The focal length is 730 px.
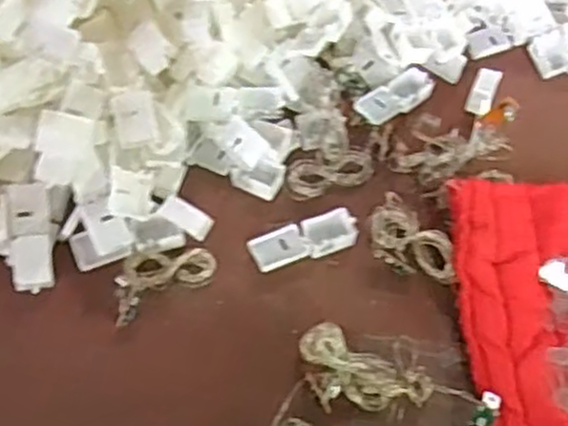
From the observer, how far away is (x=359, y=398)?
0.340 m

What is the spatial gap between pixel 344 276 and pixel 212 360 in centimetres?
8.1

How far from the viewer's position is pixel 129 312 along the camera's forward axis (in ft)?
1.158

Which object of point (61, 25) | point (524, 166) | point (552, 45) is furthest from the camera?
point (552, 45)

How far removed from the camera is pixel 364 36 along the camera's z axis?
449 mm

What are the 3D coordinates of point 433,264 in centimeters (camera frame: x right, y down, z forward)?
(7.8, 2.7, 38.5)

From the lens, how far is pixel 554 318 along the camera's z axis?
373 millimetres

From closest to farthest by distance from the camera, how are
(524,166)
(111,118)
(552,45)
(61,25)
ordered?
(61,25)
(111,118)
(524,166)
(552,45)

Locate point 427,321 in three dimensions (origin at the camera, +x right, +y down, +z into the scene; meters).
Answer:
(0.072, 0.055, 0.372)

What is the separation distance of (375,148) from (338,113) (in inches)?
1.17

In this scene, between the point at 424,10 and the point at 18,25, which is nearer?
the point at 18,25

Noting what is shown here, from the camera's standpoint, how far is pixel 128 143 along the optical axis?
0.381m

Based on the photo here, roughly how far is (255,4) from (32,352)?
0.226m

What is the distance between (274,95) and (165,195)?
3.48 inches

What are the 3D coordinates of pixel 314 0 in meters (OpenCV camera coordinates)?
(0.018, -0.125, 0.433)

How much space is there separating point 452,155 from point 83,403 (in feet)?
0.771

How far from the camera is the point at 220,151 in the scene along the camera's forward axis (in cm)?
41.4

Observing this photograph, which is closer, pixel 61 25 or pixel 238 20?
pixel 61 25

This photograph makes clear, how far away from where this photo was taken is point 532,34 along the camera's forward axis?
1.568 ft

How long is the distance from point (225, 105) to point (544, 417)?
0.745ft

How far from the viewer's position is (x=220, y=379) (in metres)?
0.349

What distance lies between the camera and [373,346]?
1.169 ft

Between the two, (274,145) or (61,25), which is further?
(274,145)
